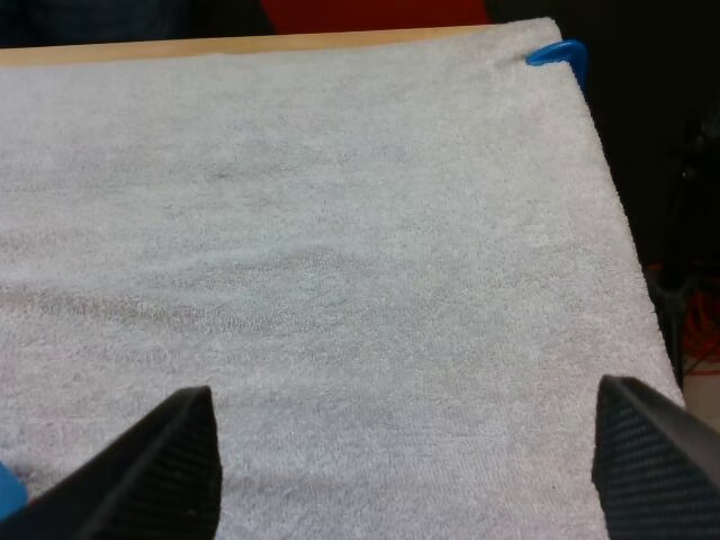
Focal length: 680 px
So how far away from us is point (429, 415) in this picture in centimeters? About 37.0 centimeters.
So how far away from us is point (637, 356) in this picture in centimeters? About 38.9 centimeters.
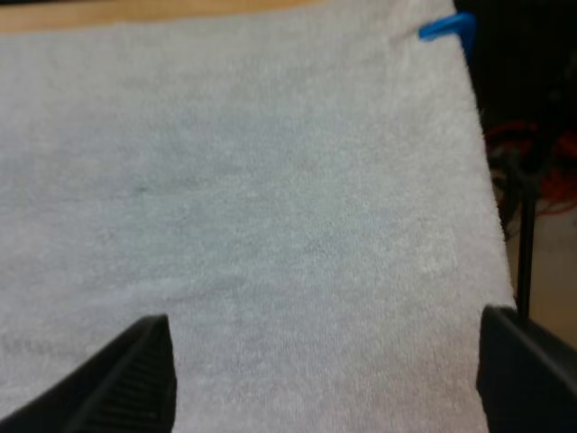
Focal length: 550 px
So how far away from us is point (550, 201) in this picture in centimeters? About 120.4 centimeters.
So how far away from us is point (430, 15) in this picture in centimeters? About 52.1 centimeters.
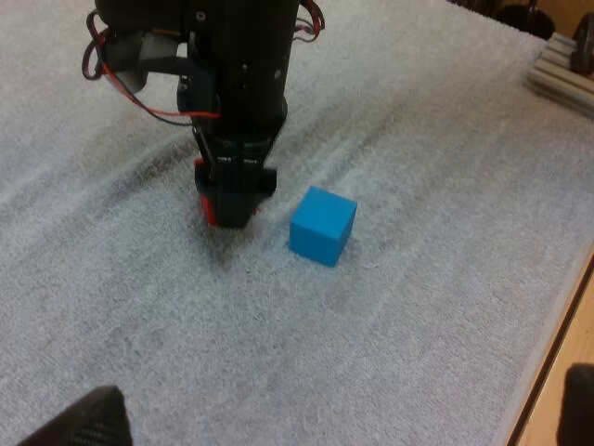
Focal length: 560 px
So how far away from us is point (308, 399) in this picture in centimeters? About 39.2 centimeters.
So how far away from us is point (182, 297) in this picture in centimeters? About 43.3 centimeters.
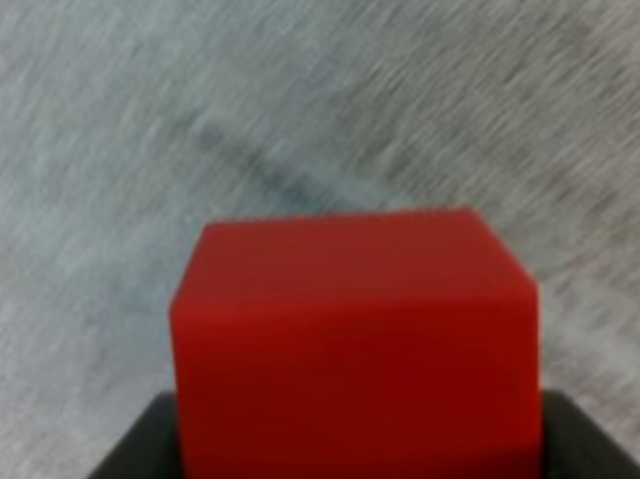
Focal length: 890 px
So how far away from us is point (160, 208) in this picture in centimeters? About 25.8 centimeters.
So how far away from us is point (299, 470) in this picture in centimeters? About 10.2 centimeters.
